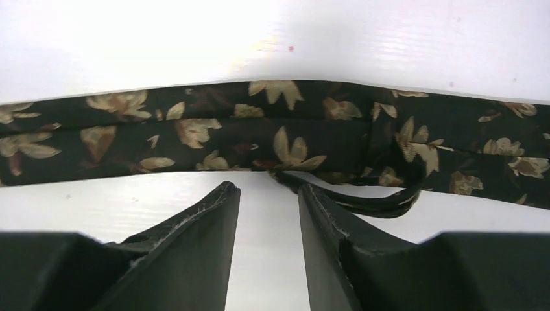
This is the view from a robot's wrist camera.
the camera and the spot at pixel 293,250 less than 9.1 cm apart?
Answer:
No.
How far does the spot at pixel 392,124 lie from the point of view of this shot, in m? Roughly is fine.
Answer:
0.17 m.
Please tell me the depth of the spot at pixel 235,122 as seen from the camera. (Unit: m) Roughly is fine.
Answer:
0.17 m.
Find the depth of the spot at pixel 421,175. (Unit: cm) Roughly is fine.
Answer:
18 cm.
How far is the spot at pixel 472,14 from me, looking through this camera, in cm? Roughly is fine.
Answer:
18 cm.
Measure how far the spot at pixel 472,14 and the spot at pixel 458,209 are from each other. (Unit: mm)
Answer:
139 mm.
